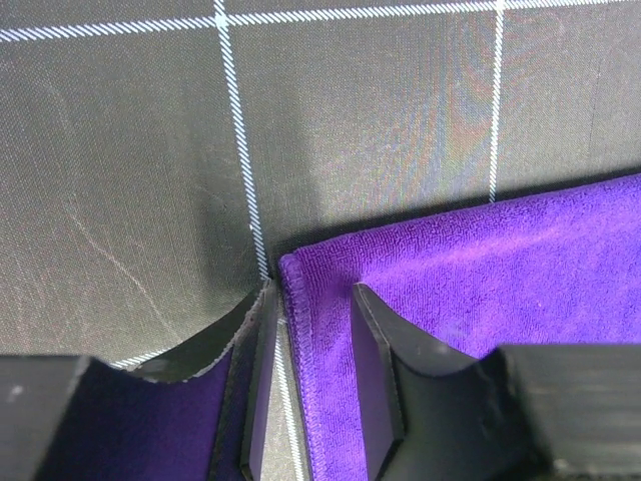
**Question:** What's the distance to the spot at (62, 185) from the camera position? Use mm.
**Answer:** ~121 millimeters

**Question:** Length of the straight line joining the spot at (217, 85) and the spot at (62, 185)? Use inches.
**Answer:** ~2.3 inches

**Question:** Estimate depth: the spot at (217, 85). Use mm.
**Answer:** ~126 millimeters

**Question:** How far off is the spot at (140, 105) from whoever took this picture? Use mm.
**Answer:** ~121 millimeters

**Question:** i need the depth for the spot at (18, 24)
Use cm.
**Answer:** ~10.6 centimeters

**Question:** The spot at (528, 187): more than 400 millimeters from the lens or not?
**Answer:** No

